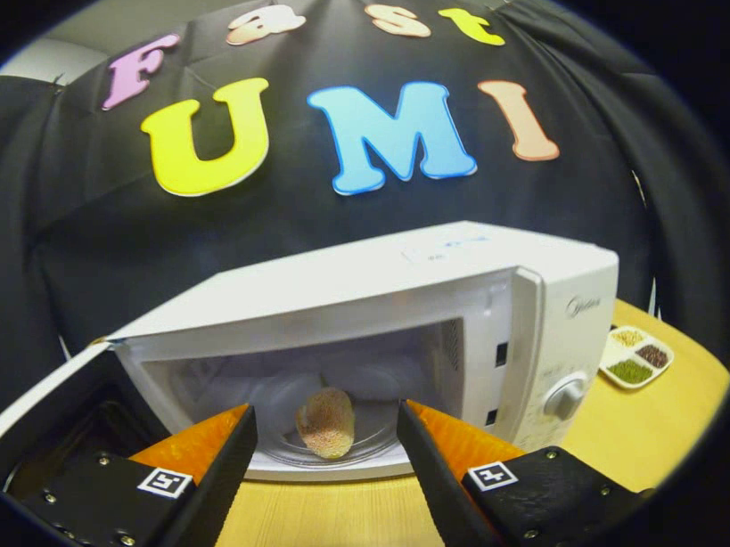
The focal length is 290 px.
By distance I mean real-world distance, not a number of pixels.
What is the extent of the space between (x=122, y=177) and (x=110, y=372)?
645 mm

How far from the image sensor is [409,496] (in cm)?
20.5

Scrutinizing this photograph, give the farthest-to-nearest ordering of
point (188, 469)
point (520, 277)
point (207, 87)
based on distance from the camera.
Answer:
point (207, 87), point (520, 277), point (188, 469)

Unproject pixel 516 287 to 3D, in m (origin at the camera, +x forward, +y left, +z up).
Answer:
(0.160, -0.095, -0.008)

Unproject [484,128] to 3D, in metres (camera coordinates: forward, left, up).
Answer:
(0.579, -0.309, 0.405)

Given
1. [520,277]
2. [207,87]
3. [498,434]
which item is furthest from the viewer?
[207,87]

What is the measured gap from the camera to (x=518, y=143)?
59.0 cm

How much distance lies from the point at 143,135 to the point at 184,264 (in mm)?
411

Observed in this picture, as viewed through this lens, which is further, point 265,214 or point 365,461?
point 265,214

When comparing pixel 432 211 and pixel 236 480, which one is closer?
pixel 236 480

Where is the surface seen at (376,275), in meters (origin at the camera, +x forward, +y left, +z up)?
(0.204, -0.008, -0.002)

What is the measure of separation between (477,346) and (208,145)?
0.657 m

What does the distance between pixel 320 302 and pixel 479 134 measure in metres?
0.661

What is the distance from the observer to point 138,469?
48mm

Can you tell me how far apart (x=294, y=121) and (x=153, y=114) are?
0.381 meters

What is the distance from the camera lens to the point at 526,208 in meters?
0.609

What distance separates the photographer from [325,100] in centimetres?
53.5

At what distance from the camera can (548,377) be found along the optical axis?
15.3 centimetres

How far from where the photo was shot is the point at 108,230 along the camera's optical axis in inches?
18.99

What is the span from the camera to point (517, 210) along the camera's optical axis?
60.8 cm

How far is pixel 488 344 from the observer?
174 mm

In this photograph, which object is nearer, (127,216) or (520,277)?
(520,277)

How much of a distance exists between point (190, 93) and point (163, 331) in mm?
713
